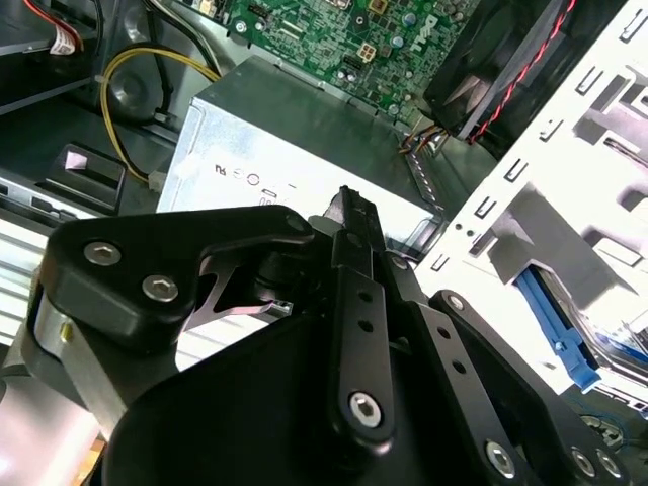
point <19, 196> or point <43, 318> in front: Point <43, 318>
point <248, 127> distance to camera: 0.191 m
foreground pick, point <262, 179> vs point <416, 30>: Point <262, 179>
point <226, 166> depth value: 0.201 m
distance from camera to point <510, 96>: 0.176 m
